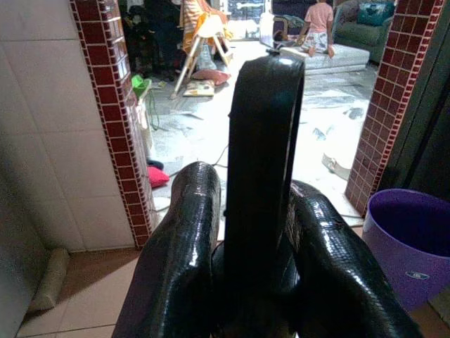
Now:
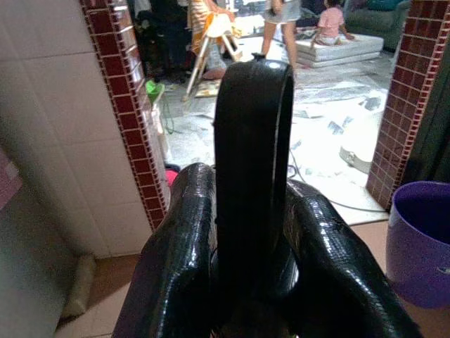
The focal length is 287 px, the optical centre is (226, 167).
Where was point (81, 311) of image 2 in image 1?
[50, 305]
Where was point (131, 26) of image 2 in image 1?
[119, 17]
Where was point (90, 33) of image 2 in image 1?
[75, 19]
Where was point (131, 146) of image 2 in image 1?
[113, 138]
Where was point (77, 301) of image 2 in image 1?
[47, 294]
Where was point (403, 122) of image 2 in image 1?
[382, 132]
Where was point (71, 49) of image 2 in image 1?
[55, 35]
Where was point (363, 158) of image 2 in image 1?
[343, 164]
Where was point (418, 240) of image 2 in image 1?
[389, 245]
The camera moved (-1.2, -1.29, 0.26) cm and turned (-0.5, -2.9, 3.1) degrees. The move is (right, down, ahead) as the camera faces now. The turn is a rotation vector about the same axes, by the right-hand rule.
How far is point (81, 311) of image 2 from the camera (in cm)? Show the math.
Same point in image 1: (50, 305)
Lens distortion: small
Without the rotation = (50, 305) rotated by (0.5, 2.9, -3.1) degrees = (77, 307)
Parallax in x = 77 - 81 = -4 px, too small to triangulate
Depth: about 91.9 cm
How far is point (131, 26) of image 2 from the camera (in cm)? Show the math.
Same point in image 1: (119, 17)
Lens distortion: small
Without the rotation = (119, 17) rotated by (0.5, 2.9, -3.1) degrees = (127, 22)
Parallax in x = 127 - 131 = -4 px, too small to triangulate
Depth: about 83.4 cm
